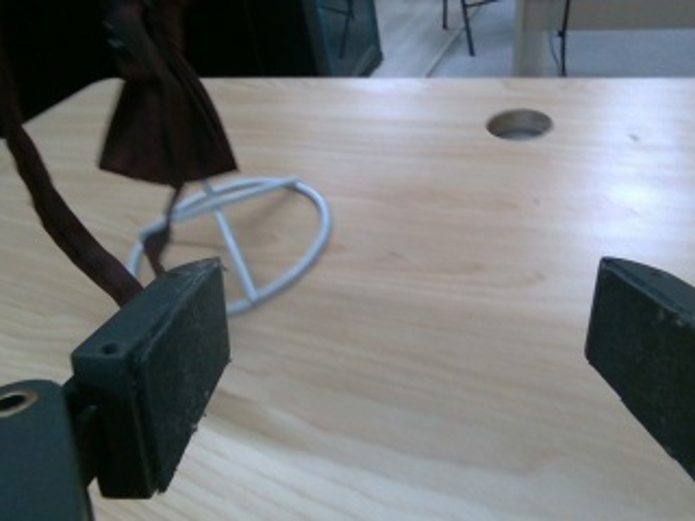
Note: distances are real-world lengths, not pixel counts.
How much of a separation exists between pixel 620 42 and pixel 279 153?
2097mm

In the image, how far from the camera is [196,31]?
125.8 cm

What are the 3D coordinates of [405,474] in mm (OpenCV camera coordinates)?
(23, 86, 188)

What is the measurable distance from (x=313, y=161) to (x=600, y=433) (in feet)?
0.900

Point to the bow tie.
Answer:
[161,109]

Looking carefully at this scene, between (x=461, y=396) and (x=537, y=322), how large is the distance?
2.19 inches

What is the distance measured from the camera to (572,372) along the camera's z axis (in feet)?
0.670

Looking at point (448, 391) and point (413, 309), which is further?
point (413, 309)

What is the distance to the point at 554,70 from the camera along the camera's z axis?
149.1 cm

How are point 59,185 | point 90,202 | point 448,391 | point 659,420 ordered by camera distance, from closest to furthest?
point 659,420
point 448,391
point 90,202
point 59,185

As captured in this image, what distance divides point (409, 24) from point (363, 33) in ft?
2.152

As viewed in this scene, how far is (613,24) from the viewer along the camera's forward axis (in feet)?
4.056

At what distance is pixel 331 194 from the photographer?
339mm

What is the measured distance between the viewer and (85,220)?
0.378 m

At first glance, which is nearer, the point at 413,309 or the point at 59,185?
the point at 413,309

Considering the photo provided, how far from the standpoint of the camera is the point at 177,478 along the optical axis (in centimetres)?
20.7

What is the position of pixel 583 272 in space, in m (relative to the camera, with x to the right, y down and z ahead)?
(0.125, 0.006, 0.243)

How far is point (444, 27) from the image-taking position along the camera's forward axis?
2.449 m
